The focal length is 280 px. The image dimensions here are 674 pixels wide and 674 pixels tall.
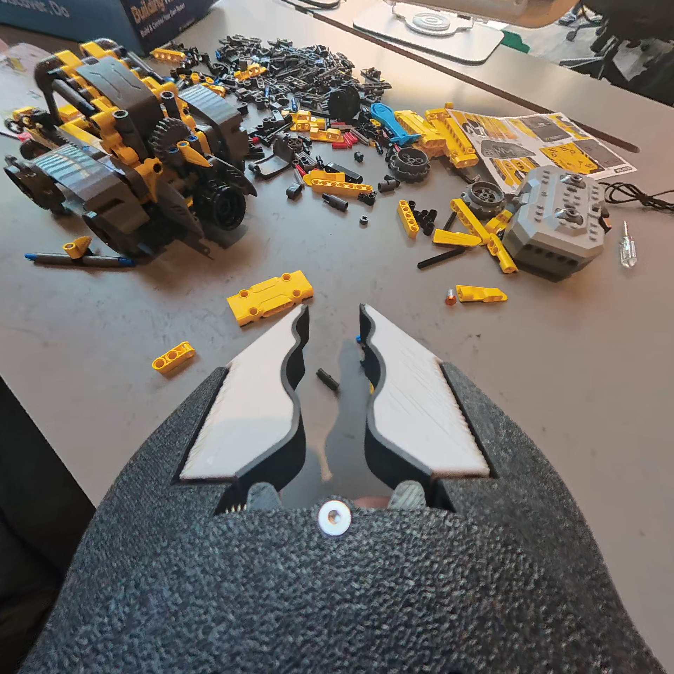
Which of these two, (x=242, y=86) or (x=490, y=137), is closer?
(x=490, y=137)

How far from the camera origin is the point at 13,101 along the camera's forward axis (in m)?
0.286

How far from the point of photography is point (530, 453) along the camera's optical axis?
0.222 feet

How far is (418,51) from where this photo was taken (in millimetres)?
431

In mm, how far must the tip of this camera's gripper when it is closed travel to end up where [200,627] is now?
127

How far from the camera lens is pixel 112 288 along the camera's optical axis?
0.200 metres

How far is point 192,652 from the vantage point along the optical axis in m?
0.038

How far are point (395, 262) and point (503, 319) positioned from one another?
9.2 cm

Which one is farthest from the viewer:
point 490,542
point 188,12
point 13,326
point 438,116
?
point 188,12

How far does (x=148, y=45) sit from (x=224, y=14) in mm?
177

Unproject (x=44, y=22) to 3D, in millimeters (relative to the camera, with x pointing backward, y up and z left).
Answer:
(-356, 395, 367)

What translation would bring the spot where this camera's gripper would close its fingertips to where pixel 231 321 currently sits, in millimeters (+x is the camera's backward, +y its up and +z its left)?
(-41, -3, 72)

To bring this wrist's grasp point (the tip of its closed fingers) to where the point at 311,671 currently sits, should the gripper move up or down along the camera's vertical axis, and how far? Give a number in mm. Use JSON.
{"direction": "down", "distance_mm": 57}

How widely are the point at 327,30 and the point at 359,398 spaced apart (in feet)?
1.928

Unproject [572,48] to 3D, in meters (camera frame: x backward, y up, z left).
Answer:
(-2.166, 2.206, -1.803)

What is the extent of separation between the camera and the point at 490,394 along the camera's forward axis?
182 mm

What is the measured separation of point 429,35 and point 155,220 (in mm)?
552

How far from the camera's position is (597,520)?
15.2 centimetres

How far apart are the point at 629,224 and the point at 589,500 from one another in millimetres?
270

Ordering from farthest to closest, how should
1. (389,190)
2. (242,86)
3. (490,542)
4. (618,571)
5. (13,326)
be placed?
(242,86) > (389,190) > (13,326) > (618,571) > (490,542)

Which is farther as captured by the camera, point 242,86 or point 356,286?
point 242,86

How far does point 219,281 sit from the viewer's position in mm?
209

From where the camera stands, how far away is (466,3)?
0.357 meters

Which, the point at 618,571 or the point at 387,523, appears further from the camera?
the point at 618,571

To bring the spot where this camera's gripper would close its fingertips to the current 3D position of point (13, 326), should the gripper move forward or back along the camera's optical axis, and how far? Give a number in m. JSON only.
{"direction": "forward", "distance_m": 0.028}

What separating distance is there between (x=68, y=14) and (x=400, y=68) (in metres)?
0.418

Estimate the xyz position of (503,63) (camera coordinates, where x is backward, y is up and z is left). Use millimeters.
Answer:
(-435, 421, -256)
